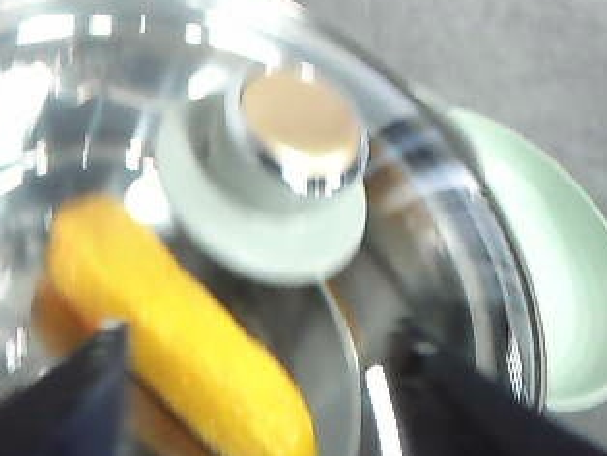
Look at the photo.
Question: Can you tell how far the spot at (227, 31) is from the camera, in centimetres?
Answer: Close to 35.5 centimetres.

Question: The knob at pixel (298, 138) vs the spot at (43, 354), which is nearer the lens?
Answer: the knob at pixel (298, 138)

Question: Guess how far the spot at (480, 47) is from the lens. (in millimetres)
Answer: That's 680 millimetres.

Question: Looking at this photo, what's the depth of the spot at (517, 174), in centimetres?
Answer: Roughly 60.0 centimetres from the viewpoint.

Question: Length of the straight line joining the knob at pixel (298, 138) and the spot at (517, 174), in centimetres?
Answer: About 38.3 centimetres.

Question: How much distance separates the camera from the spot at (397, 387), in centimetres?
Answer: Approximately 13.0 centimetres.

